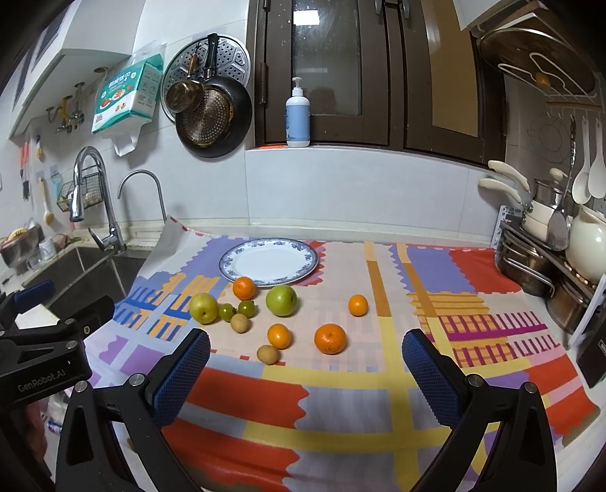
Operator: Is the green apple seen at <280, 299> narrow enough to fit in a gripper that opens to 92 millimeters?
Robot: yes
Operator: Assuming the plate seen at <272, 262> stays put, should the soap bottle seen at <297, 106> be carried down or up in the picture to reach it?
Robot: down
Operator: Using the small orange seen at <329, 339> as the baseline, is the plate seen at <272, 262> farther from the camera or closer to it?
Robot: farther
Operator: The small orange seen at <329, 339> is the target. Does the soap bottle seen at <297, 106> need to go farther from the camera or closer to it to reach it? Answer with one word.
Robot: closer
